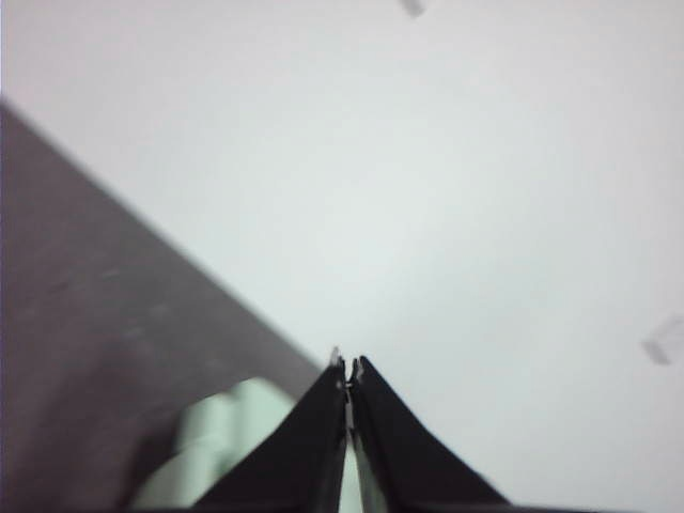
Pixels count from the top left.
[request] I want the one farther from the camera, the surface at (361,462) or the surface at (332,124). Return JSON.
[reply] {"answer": "surface at (332,124)"}
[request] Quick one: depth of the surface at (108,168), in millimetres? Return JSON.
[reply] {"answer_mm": 651}
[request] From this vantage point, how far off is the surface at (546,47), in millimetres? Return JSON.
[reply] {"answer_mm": 717}
